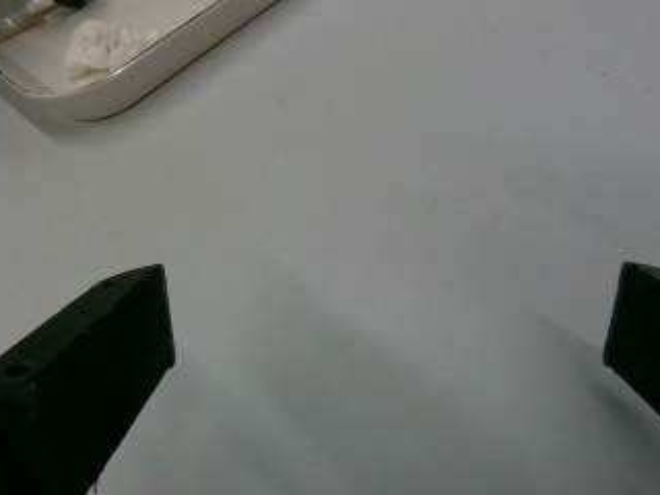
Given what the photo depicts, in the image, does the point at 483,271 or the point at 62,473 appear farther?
the point at 483,271

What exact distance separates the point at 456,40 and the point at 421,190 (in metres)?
0.079

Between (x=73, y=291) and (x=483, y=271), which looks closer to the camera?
(x=483, y=271)

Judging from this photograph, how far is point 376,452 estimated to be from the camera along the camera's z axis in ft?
0.323

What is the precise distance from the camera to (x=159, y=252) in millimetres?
142

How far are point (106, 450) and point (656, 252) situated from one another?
0.426 ft

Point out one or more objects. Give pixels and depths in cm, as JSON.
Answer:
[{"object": "skewer", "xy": [21, 23], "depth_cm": 24.8}, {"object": "tray", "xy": [145, 67], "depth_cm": 17.8}]

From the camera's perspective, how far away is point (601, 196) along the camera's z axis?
12.5 cm

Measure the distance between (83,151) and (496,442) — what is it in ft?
0.577

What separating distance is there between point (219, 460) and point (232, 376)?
2.0 cm

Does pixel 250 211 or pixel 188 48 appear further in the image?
pixel 188 48

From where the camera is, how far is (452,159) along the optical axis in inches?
5.59

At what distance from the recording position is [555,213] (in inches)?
4.90

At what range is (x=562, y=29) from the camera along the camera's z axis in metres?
0.169

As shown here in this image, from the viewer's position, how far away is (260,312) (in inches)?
4.87

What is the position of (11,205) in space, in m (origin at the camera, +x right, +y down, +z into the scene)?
(-0.117, -0.016, 0.168)

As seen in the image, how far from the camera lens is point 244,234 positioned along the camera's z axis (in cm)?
14.0

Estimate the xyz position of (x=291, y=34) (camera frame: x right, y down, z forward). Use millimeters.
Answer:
(-17, -95, 199)
